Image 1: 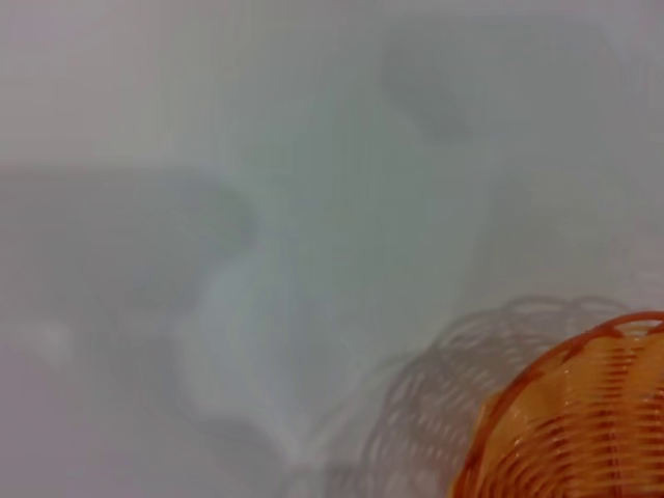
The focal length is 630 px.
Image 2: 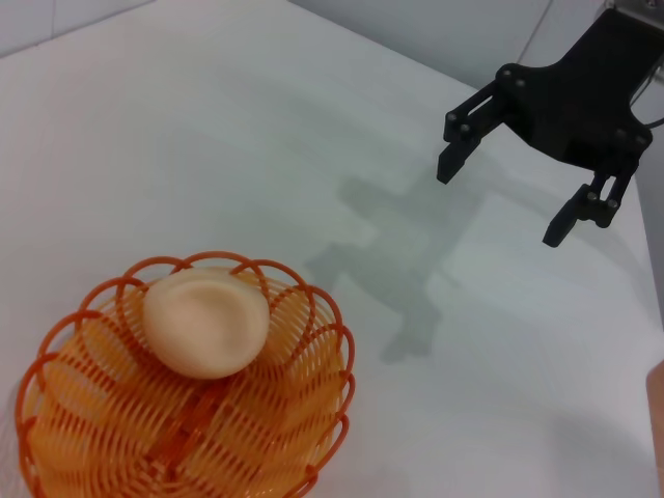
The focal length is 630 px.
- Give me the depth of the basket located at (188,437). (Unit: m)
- ~0.294 meters
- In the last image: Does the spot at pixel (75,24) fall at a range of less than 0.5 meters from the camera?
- no
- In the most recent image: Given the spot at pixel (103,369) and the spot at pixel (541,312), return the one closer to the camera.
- the spot at pixel (103,369)
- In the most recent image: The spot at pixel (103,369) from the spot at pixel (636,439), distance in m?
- ~0.352 meters
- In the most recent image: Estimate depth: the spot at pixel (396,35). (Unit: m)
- ~0.883 meters
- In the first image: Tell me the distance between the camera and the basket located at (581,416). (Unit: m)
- ~0.221 meters
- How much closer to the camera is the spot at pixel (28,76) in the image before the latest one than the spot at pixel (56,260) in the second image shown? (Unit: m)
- 0.153 meters
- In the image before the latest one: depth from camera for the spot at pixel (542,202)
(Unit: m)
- ~0.269 meters
